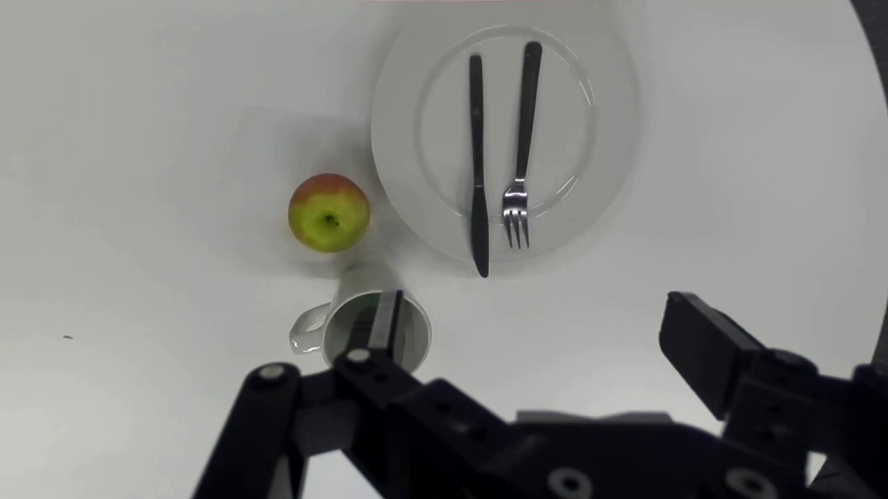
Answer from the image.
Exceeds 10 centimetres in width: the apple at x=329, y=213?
nope
